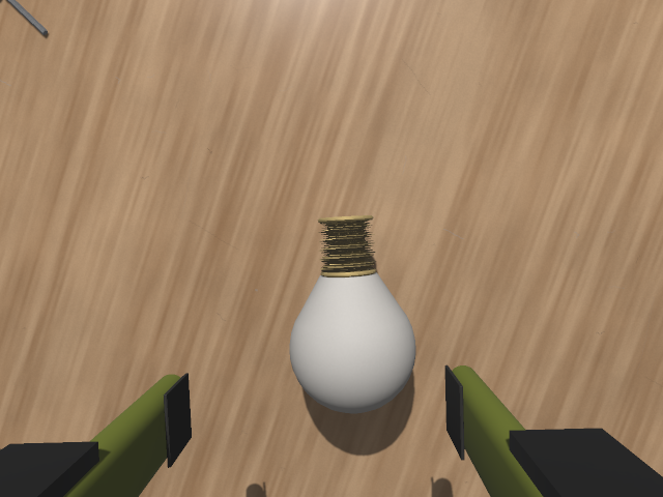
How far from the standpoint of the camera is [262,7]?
245 millimetres

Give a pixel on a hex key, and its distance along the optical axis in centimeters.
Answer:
[28, 17], 24.7 centimeters

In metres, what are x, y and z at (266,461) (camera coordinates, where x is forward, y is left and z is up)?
(0.257, 0.034, -0.111)

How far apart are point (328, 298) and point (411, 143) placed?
93mm

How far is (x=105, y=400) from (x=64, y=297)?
0.189 ft

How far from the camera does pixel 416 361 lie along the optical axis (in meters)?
0.251

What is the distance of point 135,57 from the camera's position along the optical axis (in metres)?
0.249

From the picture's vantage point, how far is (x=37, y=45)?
250 mm

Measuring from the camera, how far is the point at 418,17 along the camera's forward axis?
0.797 ft

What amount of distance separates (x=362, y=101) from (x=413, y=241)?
7.5 cm

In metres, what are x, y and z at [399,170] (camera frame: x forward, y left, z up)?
(0.247, -0.034, 0.039)

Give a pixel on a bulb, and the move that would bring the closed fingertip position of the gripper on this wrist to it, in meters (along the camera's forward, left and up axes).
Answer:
(351,327), offset (0.041, -0.013, 0.017)

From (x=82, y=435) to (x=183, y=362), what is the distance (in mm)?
67

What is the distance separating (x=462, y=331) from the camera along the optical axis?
0.250 m

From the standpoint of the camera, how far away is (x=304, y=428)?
10.05 inches

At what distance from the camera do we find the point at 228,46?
0.810 feet
